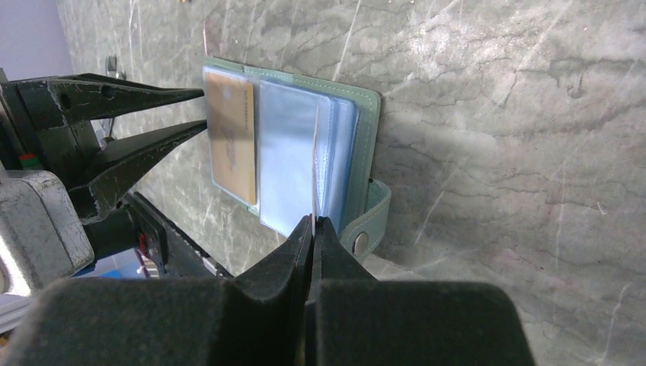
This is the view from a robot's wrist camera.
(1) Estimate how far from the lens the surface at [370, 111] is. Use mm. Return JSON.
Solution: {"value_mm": 153}
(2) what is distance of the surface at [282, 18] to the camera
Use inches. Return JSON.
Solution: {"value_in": 7.1}
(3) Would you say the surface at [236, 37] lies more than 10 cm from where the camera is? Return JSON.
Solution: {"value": true}
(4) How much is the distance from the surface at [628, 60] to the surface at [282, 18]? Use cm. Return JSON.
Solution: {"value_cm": 15.2}
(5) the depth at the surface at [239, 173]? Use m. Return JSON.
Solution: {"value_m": 0.236}
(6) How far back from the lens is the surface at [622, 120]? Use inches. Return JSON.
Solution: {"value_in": 3.7}
